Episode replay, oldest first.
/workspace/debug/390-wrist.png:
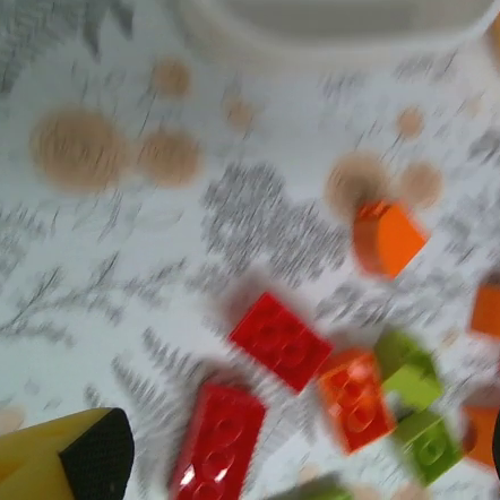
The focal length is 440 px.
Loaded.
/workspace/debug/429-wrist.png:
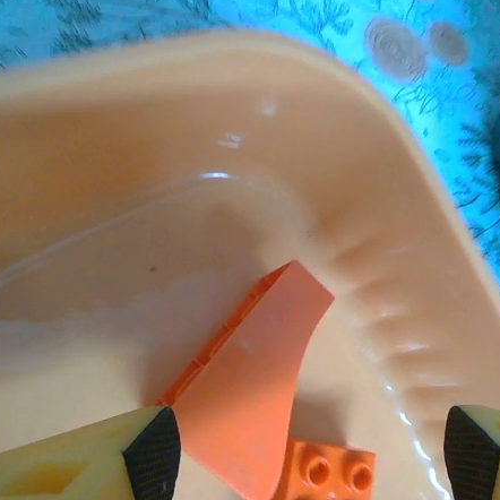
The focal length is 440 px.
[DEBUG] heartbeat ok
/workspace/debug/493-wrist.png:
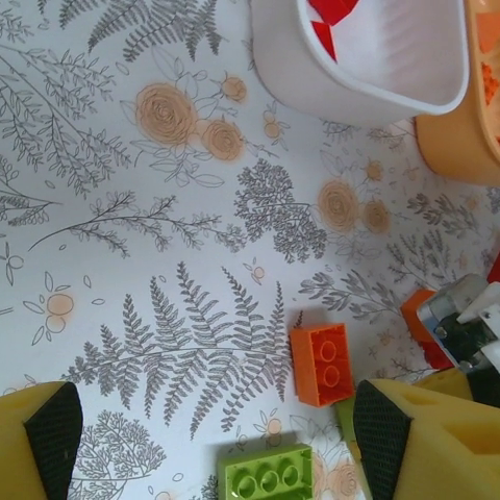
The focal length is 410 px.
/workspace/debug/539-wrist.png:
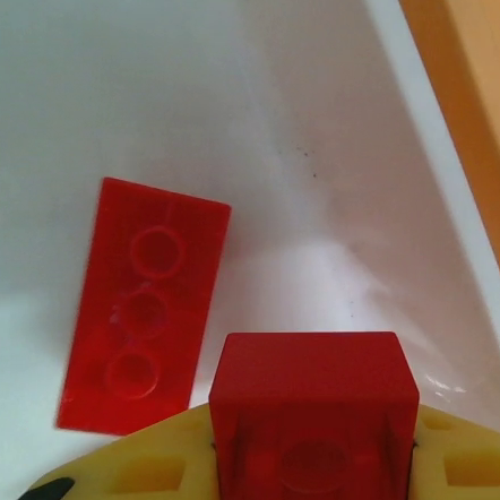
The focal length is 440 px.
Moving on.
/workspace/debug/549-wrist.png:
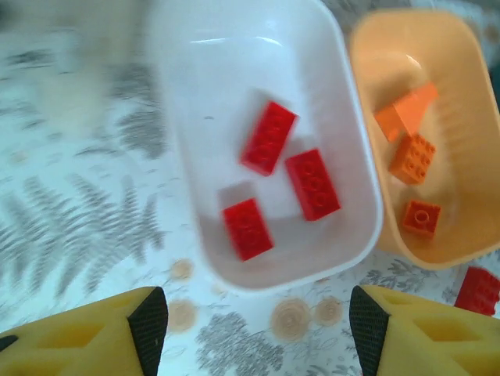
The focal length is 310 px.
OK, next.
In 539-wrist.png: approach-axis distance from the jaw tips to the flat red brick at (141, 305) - 24 millimeters
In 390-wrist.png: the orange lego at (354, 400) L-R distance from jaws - Right 25 millimeters
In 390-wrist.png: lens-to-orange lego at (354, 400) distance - 235 millimeters
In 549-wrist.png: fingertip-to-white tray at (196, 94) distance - 235 millimeters
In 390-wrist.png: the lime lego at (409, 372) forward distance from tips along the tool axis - 114 millimeters
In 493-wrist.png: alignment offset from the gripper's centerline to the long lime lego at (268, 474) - Right 34 millimeters, down 156 millimeters
